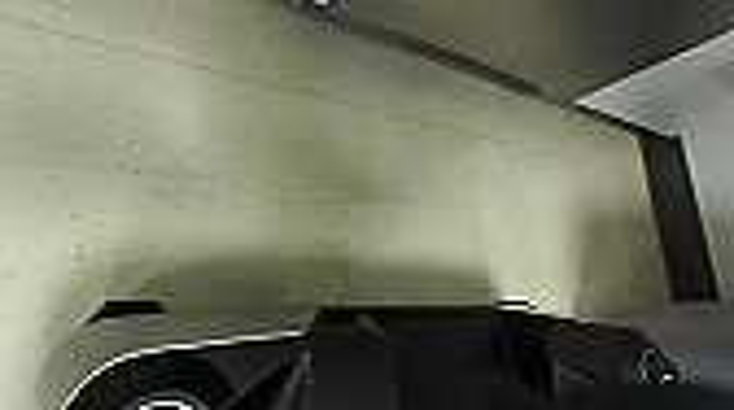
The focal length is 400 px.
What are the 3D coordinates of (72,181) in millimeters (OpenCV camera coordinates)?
(-360, -29, 484)

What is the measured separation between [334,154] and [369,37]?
0.26 m

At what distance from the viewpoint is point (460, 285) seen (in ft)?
2.47

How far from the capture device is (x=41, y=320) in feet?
1.44

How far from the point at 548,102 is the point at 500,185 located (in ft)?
1.08

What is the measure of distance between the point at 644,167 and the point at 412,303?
0.99 meters

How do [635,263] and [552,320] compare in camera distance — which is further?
[635,263]

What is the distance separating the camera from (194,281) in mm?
523

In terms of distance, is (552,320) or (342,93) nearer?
(552,320)

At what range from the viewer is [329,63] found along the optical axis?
2.322 feet

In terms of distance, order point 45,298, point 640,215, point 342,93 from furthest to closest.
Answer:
point 640,215
point 342,93
point 45,298

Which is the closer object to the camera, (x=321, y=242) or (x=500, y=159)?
(x=321, y=242)

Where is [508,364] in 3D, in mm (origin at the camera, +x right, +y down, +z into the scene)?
(159, 179, 442)

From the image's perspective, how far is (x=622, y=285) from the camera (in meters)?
1.03

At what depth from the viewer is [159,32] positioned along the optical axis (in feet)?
1.89

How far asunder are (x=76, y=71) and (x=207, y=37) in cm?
18.4

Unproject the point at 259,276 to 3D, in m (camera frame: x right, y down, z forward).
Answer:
(-0.153, 0.104, 0.567)

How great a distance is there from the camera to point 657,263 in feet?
3.73

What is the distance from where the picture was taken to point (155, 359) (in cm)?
24.2

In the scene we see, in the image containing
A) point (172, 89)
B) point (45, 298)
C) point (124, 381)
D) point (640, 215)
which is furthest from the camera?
point (640, 215)

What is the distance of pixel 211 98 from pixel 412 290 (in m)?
0.45

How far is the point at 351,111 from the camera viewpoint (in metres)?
0.71

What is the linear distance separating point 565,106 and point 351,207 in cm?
74.2
